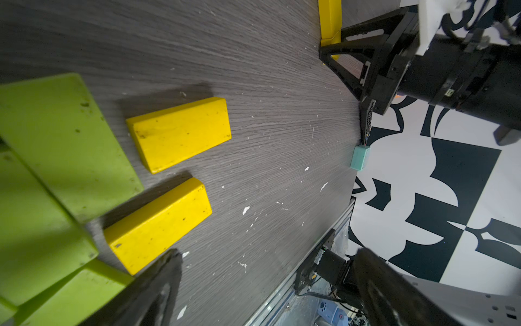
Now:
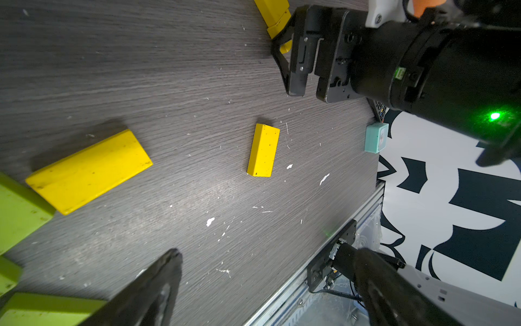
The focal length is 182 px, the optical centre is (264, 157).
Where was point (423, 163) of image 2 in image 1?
[389, 185]
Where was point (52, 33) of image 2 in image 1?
out of view
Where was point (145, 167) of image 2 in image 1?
[225, 140]
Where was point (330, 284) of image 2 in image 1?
[310, 289]
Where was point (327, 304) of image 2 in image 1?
[302, 310]
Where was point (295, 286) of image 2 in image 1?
[285, 289]
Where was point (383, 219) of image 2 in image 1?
[350, 232]
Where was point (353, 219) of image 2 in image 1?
[333, 228]
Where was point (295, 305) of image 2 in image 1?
[282, 309]
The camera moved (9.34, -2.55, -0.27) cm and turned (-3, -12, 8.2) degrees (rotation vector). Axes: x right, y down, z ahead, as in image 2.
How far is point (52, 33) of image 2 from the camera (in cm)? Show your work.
In image 1: out of view, so can't triangulate
Depth ≈ 11.2 cm
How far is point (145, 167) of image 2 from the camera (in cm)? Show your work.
In image 1: (225, 140)
Lens distortion: small
Corrected for the turn = (225, 140) rotated by (3, 12, -8.2) degrees = (261, 134)
Parallax in x = 261 - 145 = 116 px
Pixels from centre = 261 - 264 = -3 px
Depth = (focal length × move right - pixels from centre × move ahead) / parallax = (182 × 9.34 - (-3) × (-0.27)) / 116 = (1699.88 - 0.81) / 116 = 1699.07 / 116 = 14.6 cm
